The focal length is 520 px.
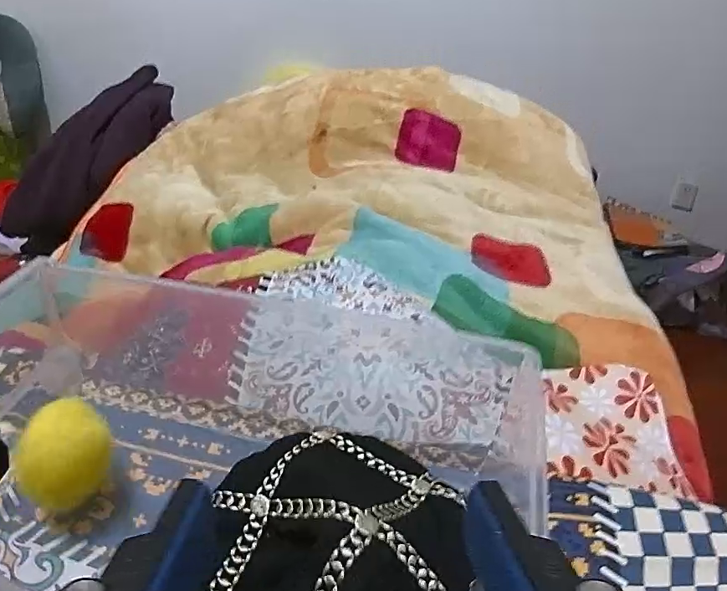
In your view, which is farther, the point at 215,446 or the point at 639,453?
the point at 639,453

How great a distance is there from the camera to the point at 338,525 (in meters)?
0.153

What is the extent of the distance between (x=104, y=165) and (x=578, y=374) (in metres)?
0.752

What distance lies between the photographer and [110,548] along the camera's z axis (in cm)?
17.8

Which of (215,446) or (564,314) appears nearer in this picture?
(215,446)

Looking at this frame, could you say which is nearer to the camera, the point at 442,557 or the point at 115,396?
the point at 442,557

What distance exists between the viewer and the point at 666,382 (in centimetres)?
37.5

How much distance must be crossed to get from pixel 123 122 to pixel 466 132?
22.80 inches

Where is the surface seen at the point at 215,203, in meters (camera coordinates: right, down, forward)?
(-0.198, -0.128, 0.677)

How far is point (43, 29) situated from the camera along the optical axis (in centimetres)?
134.9

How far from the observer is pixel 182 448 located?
0.766ft

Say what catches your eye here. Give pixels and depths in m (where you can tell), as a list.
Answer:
- bed (709, 556): 0.184 m
- black chain-trimmed cap (326, 556)

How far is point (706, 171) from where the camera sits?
142.7cm

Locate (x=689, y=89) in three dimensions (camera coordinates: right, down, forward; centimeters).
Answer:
(101.7, -67.8, 129.6)

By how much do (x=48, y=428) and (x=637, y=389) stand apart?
38.8 cm

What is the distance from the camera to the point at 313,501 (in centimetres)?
16.8

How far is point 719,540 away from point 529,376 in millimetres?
145

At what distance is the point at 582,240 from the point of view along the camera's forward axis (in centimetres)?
61.1
